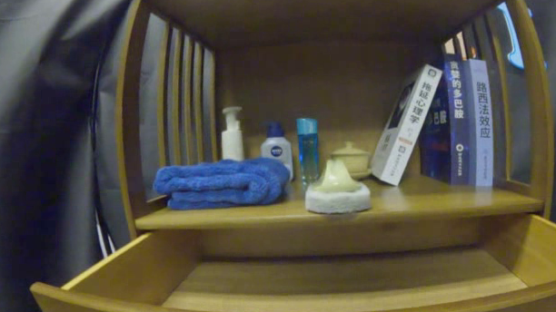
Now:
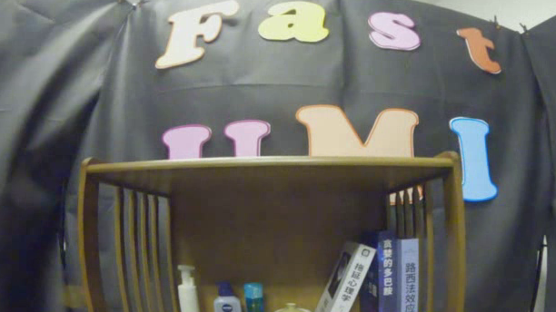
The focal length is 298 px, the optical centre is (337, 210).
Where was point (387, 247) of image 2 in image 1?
[454, 68]
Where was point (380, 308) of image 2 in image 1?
[451, 135]
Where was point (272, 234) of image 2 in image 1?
[325, 81]
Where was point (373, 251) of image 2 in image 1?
[440, 72]
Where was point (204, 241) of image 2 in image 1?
[252, 93]
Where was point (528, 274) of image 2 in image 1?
out of view
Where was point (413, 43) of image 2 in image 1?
out of view
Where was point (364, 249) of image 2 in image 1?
[430, 70]
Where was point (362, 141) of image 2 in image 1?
hidden
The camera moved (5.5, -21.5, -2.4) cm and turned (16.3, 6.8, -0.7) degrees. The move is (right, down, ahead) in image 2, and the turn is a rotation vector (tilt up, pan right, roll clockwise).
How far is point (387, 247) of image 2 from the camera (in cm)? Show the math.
Match in image 1: (454, 68)
Lens distortion: too large to triangulate
Depth: about 54.1 cm
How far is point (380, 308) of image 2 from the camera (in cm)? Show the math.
Match in image 1: (451, 135)
Lens distortion: too large to triangulate
Depth: about 53.0 cm
